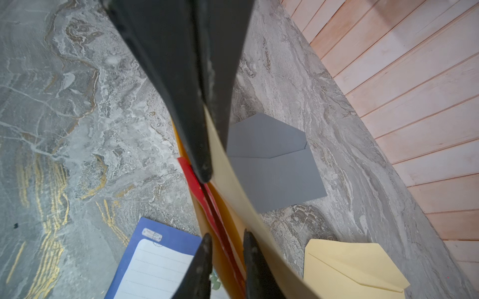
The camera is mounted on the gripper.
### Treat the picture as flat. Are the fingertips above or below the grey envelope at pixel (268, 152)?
below

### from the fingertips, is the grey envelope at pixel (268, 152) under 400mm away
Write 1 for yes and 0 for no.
1

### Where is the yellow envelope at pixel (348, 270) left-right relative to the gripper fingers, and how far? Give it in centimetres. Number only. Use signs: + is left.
-20.0

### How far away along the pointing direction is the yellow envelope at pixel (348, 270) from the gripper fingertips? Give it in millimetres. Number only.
106

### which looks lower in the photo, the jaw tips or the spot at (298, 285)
the spot at (298, 285)

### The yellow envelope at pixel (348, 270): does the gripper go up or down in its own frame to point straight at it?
down

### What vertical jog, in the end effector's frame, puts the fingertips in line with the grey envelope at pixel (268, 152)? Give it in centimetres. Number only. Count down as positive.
6.1

